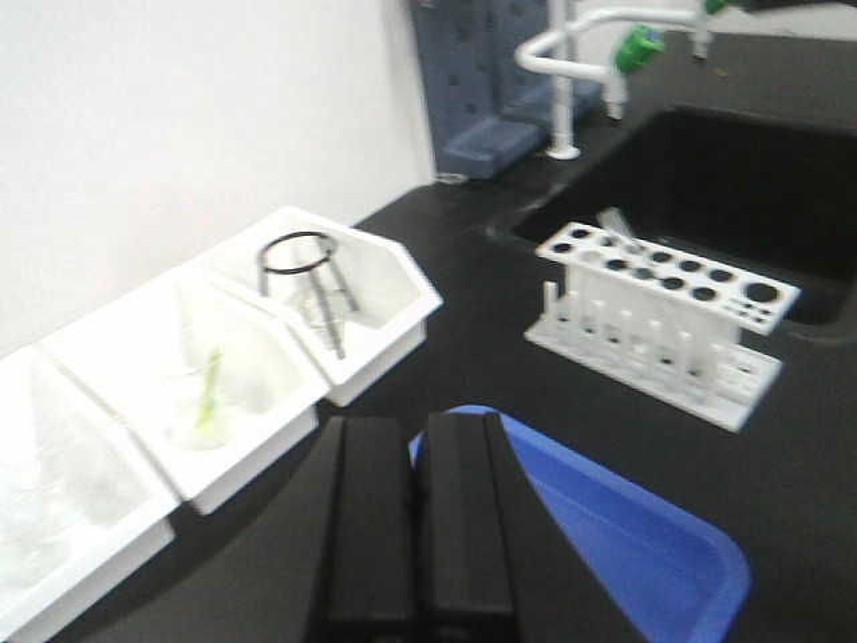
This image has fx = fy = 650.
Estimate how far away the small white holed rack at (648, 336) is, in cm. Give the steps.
True size: about 13.6 cm
Edges: (632, 386), (677, 251)
Size in pixels = sqrt((677 - 632)^2 + (386 - 251)^2) = 142 px
Depth = focal length * true size / size in pixels = 650 * 13.6 / 142 = 62.3 cm
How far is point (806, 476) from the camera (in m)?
0.53
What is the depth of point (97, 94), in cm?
66.0
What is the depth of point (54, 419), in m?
0.61
